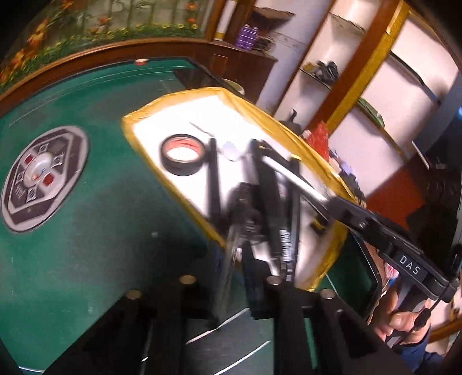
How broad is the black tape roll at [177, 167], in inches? 2.2 in
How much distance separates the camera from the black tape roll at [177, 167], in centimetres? 19.3 cm
